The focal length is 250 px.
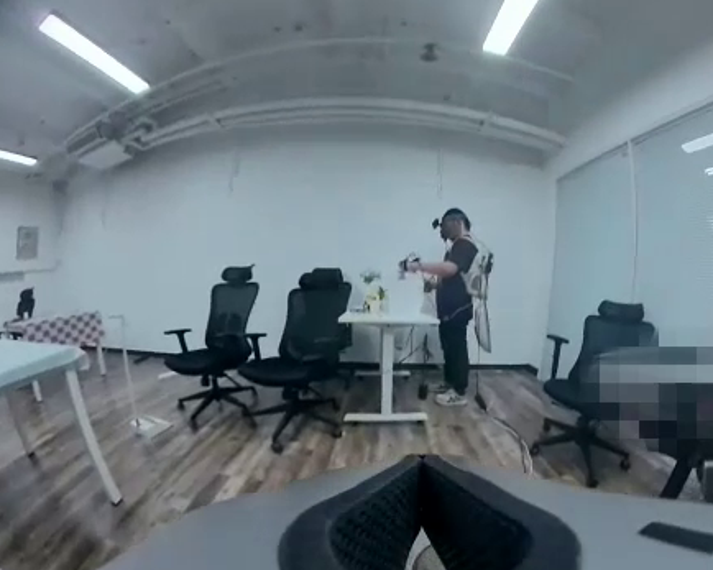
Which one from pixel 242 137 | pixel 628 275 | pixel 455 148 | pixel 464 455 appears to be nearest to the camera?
pixel 464 455

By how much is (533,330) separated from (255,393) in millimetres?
3121

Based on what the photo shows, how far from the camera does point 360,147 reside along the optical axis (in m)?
2.861

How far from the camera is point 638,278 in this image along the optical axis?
114.5cm

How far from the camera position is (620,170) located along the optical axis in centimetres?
136.3

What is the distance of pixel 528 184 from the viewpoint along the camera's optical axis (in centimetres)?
260.3

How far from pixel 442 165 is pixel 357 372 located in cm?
256.8

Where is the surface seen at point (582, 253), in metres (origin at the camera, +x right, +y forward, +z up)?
(2.190, 1.861, 0.428)

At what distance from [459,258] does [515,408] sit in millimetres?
1369

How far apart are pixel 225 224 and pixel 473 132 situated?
297.1cm

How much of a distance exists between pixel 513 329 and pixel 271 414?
2.685 meters

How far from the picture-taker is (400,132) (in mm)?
2817

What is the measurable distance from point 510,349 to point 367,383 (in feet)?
5.781

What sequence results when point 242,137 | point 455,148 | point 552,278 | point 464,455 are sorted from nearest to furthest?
point 464,455 < point 552,278 < point 455,148 < point 242,137

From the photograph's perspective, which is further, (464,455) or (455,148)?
(455,148)

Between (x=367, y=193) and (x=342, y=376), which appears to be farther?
(x=367, y=193)

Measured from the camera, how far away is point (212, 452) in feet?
4.087

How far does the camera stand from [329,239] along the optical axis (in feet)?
9.366

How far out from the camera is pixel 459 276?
181.1cm

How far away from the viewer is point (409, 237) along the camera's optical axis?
275.6 centimetres

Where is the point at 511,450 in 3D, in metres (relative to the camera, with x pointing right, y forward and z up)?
(0.922, 1.094, -1.007)

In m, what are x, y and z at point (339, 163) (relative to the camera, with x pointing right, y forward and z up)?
(-0.234, 2.881, 1.406)
